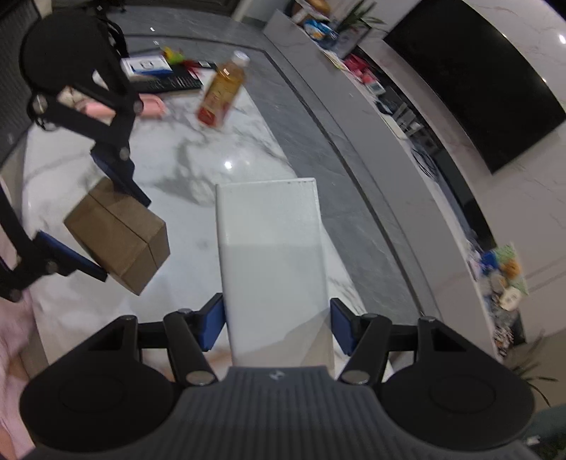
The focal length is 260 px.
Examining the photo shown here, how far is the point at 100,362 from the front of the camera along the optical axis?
0.053m

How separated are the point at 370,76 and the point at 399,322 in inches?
68.81

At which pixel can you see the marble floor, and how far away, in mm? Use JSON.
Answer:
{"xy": [170, 166], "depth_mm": 464}

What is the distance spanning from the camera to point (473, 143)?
121.2cm

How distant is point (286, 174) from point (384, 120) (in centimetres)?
126.9

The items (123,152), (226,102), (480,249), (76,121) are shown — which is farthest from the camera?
(480,249)

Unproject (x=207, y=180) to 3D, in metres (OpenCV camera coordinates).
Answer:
(-0.141, -0.112, 0.496)

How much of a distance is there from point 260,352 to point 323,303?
3.9cm

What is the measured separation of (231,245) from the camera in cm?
12.5

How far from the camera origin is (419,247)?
5.008 feet

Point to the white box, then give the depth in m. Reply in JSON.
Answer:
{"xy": [274, 269], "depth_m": 0.127}

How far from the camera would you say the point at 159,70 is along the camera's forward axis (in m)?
0.497

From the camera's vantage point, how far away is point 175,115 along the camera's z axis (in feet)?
1.719

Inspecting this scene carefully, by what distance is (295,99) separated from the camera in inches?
65.57

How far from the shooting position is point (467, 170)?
135.9cm

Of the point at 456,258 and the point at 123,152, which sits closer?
the point at 123,152

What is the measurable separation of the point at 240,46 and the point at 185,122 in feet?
5.751

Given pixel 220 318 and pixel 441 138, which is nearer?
pixel 220 318

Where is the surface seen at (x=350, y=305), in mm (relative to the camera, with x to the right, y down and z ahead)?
(152, 144, 543)
